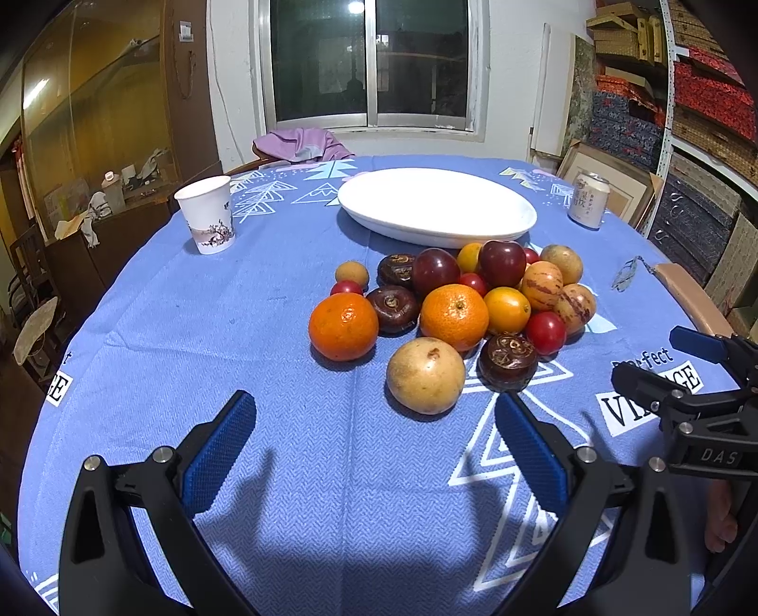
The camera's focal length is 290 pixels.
The way the paper cup must go, vertically in the frame, to land at the round tan fruit at (425, 371) is down.
Which way the blue patterned cloth at (351, 508) moves to reach the paper cup, left or right in the image: left.
In this photo, the way the red tomato at (545, 330) must go, left or right, to reach the paper cup is left.
Left/right direction to push the red tomato at (545, 330) to the round tan fruit at (425, 371): left.
The vertical direction in the picture that takes the blue patterned cloth at (351, 508) to the red tomato at (545, 330) is up.
The way the blue patterned cloth at (351, 508) must go, vertically in the frame, to land at the white plate at (440, 208) is up.
Pushing the white plate at (440, 208) to the blue patterned cloth at (351, 508) moves it, in depth from the camera, closer
